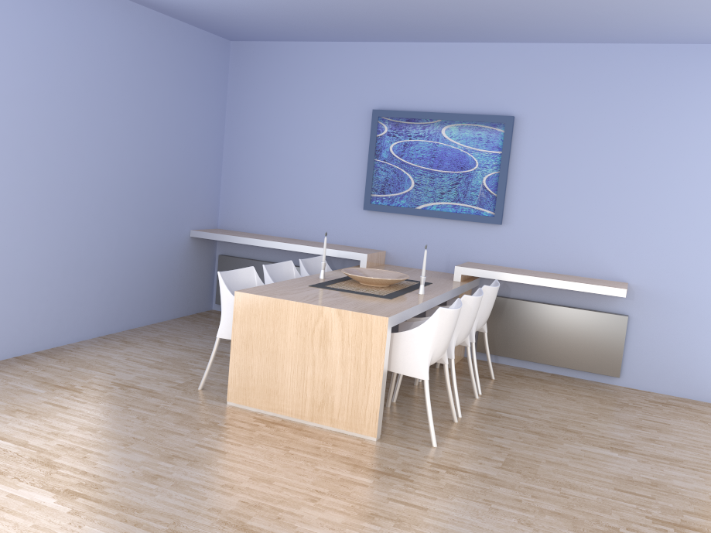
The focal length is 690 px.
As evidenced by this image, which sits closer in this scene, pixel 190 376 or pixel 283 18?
pixel 190 376

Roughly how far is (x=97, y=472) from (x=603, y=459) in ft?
9.02

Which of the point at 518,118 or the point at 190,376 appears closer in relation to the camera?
the point at 190,376

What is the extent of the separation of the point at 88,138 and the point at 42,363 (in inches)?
67.5

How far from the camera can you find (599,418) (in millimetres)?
4699

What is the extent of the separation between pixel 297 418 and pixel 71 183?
8.33 ft

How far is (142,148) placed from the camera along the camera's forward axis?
575 cm

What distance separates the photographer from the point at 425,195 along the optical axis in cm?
602

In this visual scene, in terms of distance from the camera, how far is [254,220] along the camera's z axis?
22.2 ft

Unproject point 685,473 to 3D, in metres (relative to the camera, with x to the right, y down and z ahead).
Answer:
(1.84, 1.16, 3.87)

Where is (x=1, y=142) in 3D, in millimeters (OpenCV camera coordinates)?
(-2334, -815, 4475)

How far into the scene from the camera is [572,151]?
5.59m

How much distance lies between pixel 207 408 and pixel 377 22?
3.23m

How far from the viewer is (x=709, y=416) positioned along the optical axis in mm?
4996

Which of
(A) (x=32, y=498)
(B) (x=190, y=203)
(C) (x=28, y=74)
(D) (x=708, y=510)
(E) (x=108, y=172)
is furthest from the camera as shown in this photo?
(B) (x=190, y=203)

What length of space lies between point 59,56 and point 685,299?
197 inches

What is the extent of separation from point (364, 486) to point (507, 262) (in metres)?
3.05

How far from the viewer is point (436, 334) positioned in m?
3.91

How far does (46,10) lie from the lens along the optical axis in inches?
183

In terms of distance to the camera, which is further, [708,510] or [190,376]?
[190,376]

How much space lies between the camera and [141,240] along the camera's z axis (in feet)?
19.3

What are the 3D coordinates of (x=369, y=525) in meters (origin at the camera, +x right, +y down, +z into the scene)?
(0.06, 1.11, 2.94)

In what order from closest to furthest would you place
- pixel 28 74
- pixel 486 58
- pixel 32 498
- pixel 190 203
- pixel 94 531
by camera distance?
1. pixel 94 531
2. pixel 32 498
3. pixel 28 74
4. pixel 486 58
5. pixel 190 203
